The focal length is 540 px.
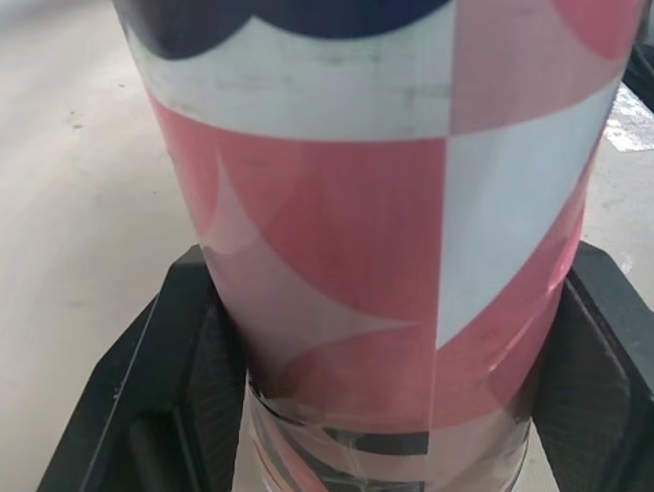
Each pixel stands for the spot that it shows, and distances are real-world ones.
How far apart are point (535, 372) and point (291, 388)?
32 millimetres

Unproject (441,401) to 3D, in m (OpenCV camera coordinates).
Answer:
(0.014, 0.018, 0.063)

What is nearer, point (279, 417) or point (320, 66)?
point (320, 66)

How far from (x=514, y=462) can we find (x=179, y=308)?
58mm

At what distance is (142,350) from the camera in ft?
0.209

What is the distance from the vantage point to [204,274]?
2.86 inches

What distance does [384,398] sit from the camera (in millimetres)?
63

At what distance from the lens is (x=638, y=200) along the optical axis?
6.44 inches

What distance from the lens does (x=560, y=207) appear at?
0.055 m

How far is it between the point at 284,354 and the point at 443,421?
2.1 centimetres

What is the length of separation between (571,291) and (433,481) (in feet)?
0.105

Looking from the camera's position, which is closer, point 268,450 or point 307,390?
point 307,390

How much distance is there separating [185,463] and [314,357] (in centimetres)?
1.9

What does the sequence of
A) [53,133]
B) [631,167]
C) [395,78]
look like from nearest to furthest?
1. [395,78]
2. [631,167]
3. [53,133]

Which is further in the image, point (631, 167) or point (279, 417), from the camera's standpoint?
point (631, 167)

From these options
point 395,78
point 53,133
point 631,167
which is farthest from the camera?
point 53,133

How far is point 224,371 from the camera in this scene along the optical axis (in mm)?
72

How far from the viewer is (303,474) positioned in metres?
0.080

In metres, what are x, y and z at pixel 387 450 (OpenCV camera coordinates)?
(0.008, 0.026, 0.069)

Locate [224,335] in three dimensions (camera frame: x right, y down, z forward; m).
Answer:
(-0.014, 0.012, 0.073)

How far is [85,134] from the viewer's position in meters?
0.248

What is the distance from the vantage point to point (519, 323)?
61mm
